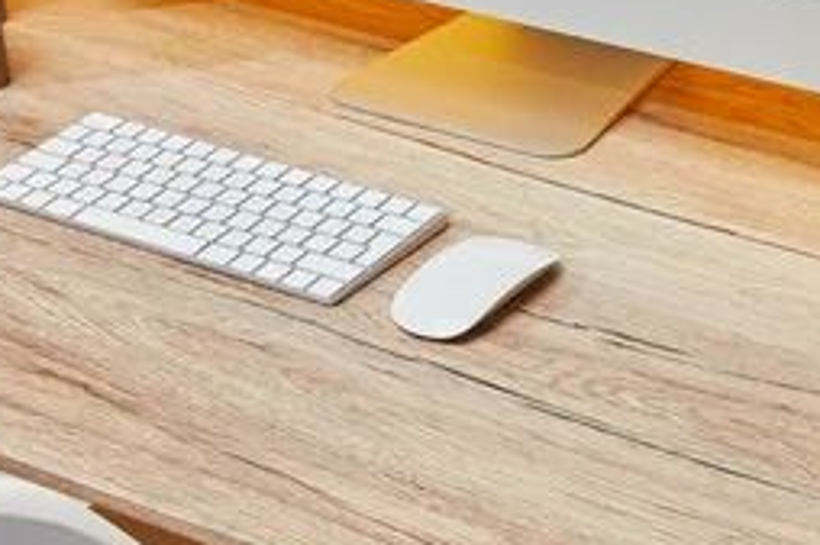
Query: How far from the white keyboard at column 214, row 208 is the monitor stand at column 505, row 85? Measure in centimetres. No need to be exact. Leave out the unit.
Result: 24
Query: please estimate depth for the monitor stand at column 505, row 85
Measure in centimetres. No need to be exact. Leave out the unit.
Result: 245
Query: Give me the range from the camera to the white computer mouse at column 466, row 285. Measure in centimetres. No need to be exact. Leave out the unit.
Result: 222
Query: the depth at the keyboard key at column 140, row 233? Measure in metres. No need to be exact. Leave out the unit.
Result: 2.28
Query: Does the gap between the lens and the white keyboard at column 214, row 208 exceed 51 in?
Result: Yes
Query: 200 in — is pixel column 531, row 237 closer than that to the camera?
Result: Yes
